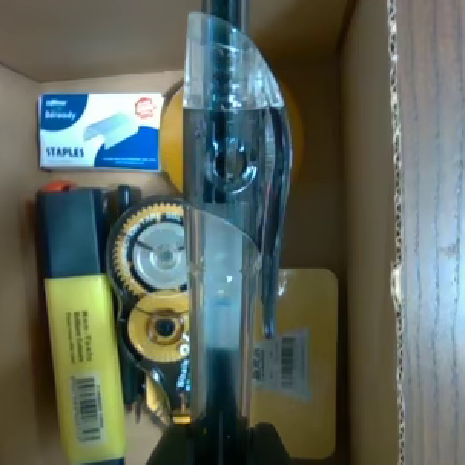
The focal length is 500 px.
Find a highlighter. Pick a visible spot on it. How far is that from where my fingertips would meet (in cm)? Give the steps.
Where the fingertips would meet: pixel (212, 450), depth ≈ 9.5 cm
Highlighter: pixel (71, 212), depth ≈ 19.1 cm
Forward = object depth - fingertip depth = 19.1 - 9.5 = 9.6 cm
Right of the fingertips ≈ -5.5 cm
Down from the fingertips ≈ -5.7 cm
Distance = √(forward² + right² + down²) = √(9.6² + (-5.5)² + (-5.7)²) = 12.4 cm
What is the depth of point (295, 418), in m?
0.205
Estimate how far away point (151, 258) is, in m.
0.193
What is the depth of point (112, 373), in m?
0.195
